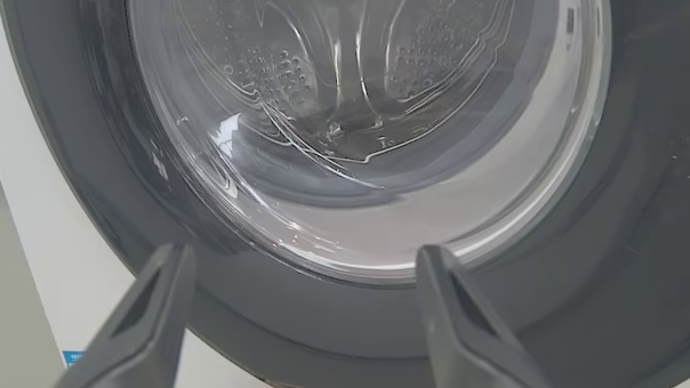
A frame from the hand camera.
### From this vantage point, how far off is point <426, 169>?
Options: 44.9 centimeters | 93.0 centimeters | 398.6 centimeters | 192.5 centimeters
44.9 centimeters

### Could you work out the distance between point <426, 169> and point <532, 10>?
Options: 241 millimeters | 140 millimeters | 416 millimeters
140 millimeters

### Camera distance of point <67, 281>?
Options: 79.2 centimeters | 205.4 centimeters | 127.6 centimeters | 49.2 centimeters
49.2 centimeters

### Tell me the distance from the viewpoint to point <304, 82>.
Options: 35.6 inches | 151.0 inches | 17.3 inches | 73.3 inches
17.3 inches

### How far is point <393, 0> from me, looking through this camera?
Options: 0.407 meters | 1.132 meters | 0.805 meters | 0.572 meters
0.407 meters

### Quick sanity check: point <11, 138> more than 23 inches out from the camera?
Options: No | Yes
No

